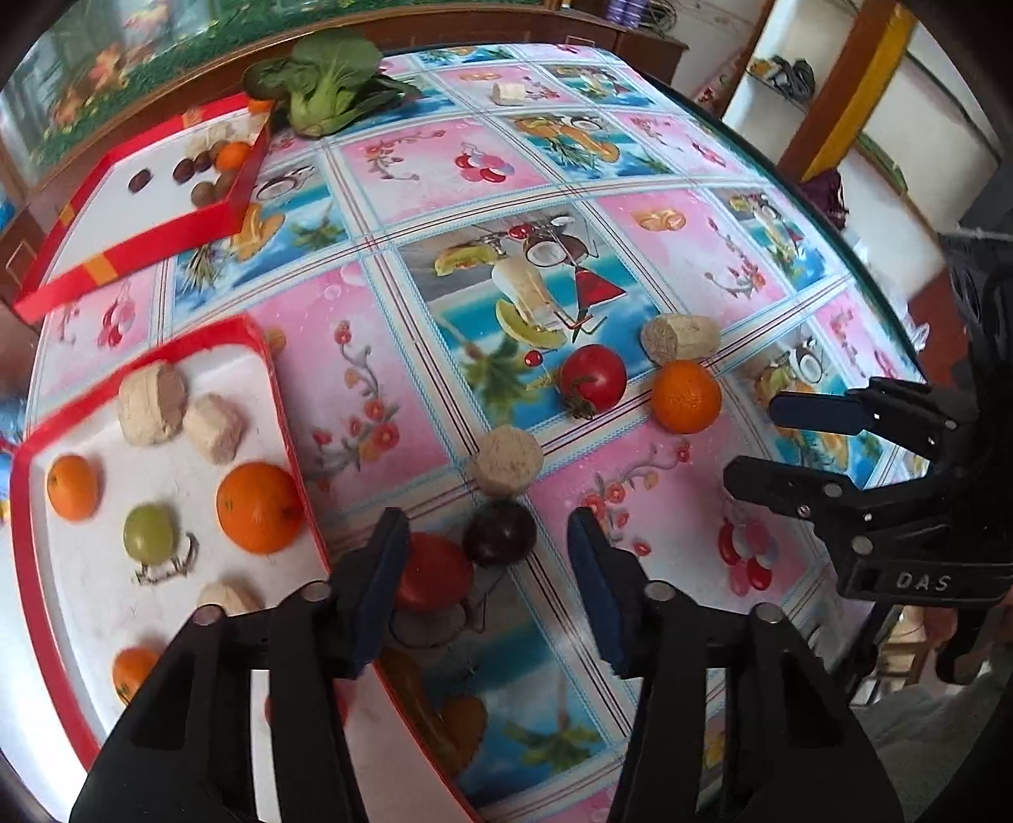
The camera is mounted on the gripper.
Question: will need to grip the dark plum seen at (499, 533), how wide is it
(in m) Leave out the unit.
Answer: 0.027

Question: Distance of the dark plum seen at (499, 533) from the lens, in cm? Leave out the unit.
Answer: 13.1

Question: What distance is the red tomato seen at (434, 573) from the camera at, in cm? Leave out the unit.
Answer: 12.5

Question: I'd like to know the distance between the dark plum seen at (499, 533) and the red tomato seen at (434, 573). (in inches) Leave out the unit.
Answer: 1.1

